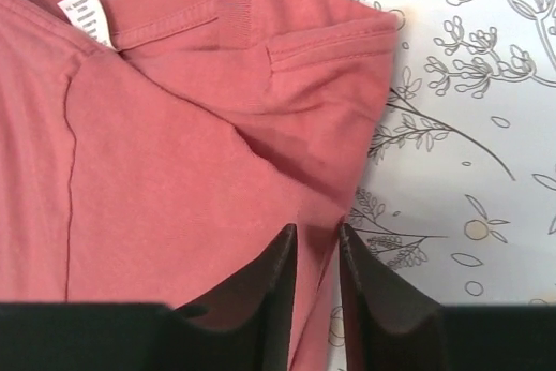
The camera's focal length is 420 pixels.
I need the approach-axis distance from the fingertips to the salmon-pink t-shirt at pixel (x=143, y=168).
Options: 6.0 cm | 3.0 cm
-> 6.0 cm
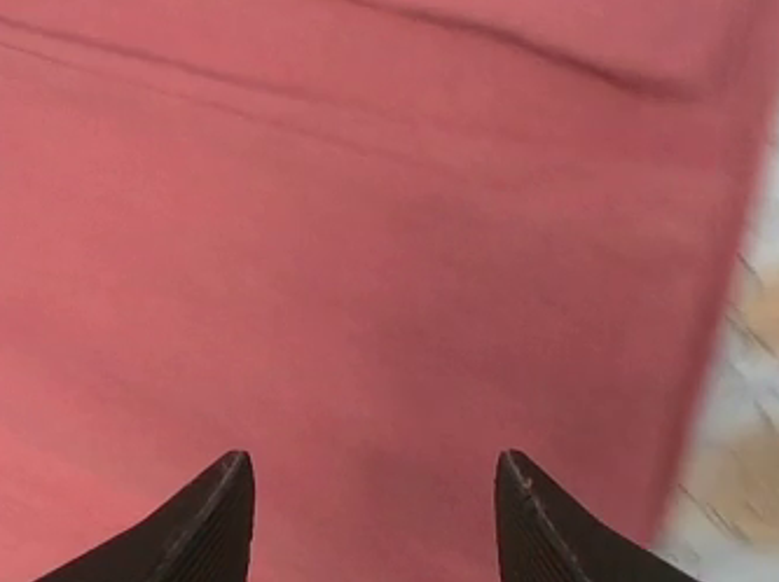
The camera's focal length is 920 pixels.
I need the approach-axis distance from the fingertips to the pink cloth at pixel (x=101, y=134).
Options: 9.9 cm | 3.4 cm | 2.0 cm | 5.8 cm
-> 9.9 cm
